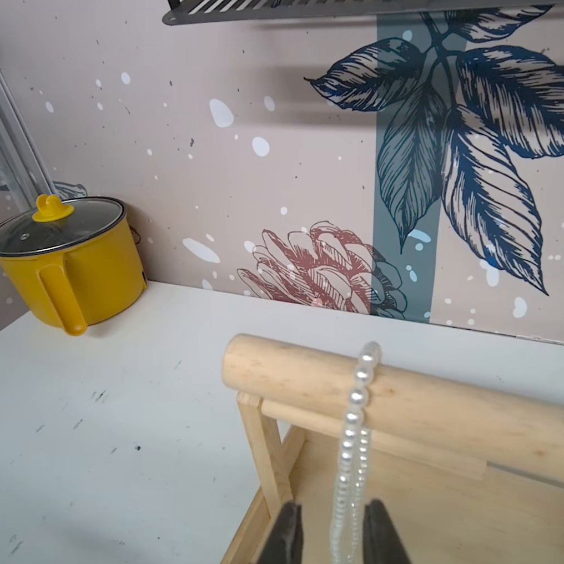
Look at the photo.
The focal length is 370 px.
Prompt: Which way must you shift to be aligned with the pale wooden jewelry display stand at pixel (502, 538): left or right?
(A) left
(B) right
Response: B

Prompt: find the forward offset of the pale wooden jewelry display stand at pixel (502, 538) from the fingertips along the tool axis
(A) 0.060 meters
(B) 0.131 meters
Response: B

